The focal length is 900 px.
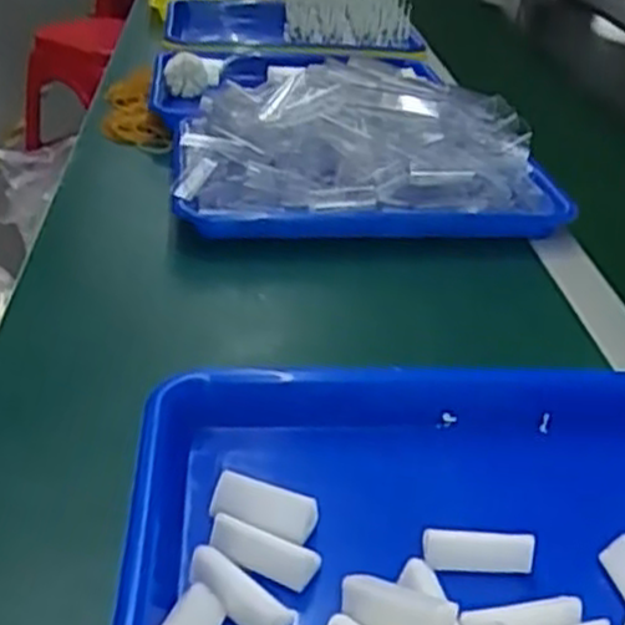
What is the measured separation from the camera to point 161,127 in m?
0.92

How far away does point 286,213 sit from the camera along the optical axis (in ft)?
2.35

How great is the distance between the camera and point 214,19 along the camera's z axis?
4.703ft

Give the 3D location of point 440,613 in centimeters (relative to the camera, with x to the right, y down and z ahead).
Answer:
(4.7, 11.0, 33.0)

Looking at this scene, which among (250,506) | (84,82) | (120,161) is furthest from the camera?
(84,82)

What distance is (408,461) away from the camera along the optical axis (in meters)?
0.47

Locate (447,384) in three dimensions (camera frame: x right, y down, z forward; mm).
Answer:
(71, 38, 473)

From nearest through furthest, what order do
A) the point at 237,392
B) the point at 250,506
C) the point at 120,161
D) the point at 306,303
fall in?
the point at 250,506 < the point at 237,392 < the point at 306,303 < the point at 120,161

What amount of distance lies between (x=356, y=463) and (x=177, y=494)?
0.322 feet

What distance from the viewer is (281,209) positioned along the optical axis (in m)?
0.72

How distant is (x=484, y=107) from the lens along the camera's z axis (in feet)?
2.73

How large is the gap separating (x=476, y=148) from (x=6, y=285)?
4.759ft

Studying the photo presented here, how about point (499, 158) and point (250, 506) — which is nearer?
point (250, 506)

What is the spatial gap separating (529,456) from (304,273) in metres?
0.27

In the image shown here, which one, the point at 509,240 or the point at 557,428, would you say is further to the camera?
the point at 509,240

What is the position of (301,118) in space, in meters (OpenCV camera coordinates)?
(-0.009, -0.169, 0.784)

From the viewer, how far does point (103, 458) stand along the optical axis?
504 millimetres

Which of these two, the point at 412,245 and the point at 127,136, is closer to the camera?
the point at 412,245

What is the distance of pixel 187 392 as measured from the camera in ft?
1.49

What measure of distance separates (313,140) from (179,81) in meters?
0.32

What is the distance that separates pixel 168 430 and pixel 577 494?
21.8 cm

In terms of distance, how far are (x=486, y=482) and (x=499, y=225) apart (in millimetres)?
325

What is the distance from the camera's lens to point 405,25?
1.35 meters
